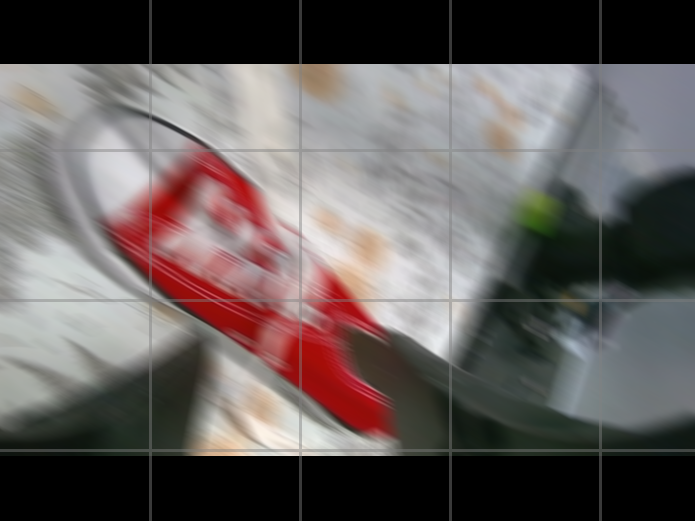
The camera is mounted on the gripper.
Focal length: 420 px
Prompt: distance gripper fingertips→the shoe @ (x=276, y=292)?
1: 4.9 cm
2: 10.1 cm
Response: 1

